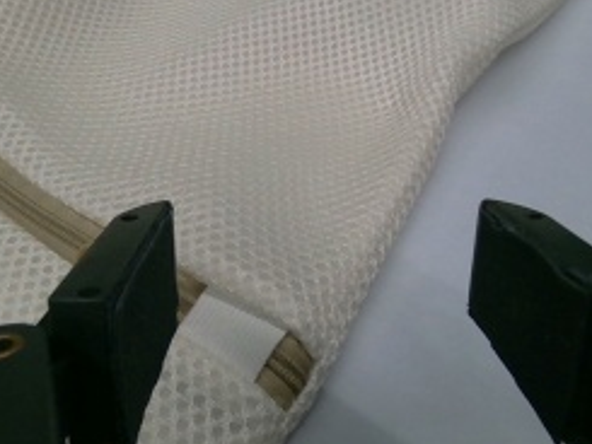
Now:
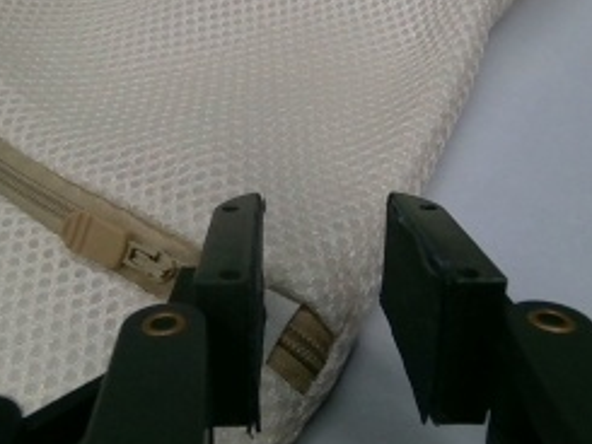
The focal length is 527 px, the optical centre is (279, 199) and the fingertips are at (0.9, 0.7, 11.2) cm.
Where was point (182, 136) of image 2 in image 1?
[185, 181]
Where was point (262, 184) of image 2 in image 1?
[255, 227]
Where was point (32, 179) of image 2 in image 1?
[49, 212]
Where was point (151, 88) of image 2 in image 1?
[156, 136]
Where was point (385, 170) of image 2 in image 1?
[362, 219]
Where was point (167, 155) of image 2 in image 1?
[172, 197]
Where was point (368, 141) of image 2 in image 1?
[348, 193]
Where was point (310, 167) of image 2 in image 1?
[297, 214]
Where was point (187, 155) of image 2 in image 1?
[190, 198]
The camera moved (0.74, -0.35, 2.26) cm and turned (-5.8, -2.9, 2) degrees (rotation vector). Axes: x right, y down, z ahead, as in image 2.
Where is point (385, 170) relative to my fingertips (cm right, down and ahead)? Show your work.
Match in image 1: (362, 219)
Lens distortion: small
Without the rotation = (362, 219) rotated by (5.8, 2.9, -2) degrees = (389, 162)
Disparity in y = 162 - 170 = -8 px, too small to triangulate
Depth by eye ~ 15.4 cm
Right of the camera = (x - centre x) * depth / focal length = (385 - 279) * 15.4 / 527 = 3.1 cm
Down from the camera = (y - centre y) * depth / focal length = (170 - 199) * 15.4 / 527 = -0.8 cm
From the fingertips = (right, down, depth) - fingertips = (3.1, -0.8, 15.4) - (0.9, 0.7, 11.2) = (2.2, -1.5, 4.2) cm
Is that point where the fingertips would close? no
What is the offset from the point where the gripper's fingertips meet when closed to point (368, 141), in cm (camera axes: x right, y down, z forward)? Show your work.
Match in image 1: (348, 193)
Lens distortion: small
Without the rotation = (348, 193) rotated by (5.8, 2.9, -2) degrees = (375, 136)
Disparity in x = 375 - 368 = 7 px, too small to triangulate
Depth by eye ~ 16.4 cm
Right of the camera = (x - centre x) * depth / focal length = (368 - 279) * 16.4 / 527 = 2.8 cm
Down from the camera = (y - centre y) * depth / focal length = (141 - 199) * 16.4 / 527 = -1.8 cm
From the fingertips = (right, down, depth) - fingertips = (2.8, -1.8, 16.4) - (0.9, 0.7, 11.2) = (1.9, -2.5, 5.2) cm
Is that point where the fingertips would close? no
